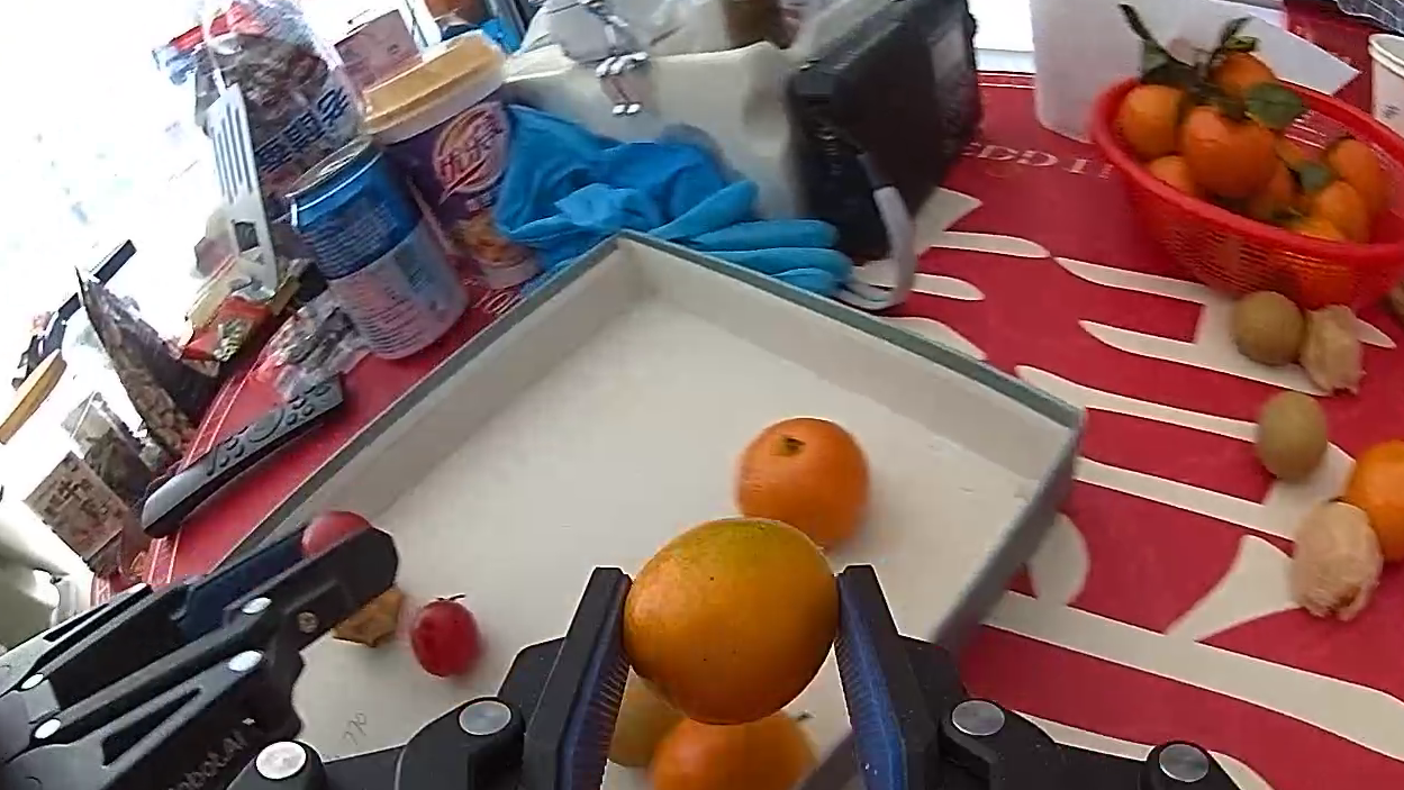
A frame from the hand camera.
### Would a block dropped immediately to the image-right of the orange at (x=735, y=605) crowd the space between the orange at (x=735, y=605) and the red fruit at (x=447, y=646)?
no

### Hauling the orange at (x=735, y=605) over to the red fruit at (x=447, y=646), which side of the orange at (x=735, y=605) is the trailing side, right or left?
right

